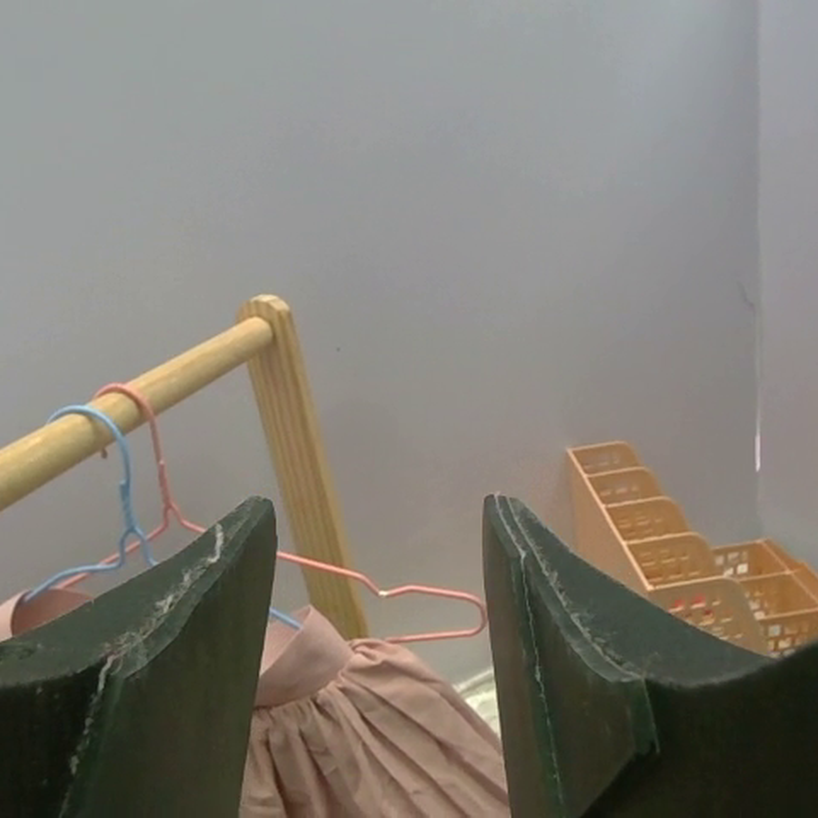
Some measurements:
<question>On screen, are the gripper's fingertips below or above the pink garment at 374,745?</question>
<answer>above</answer>
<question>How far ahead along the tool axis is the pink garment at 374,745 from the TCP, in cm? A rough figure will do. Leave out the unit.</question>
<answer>6</answer>
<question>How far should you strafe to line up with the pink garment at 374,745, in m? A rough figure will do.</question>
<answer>left by 0.02</answer>
